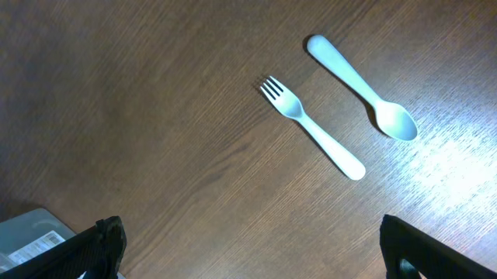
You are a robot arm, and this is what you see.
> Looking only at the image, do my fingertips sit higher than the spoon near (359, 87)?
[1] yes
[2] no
2
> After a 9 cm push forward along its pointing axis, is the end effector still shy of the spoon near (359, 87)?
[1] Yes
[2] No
1
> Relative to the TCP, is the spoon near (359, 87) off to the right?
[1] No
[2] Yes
2
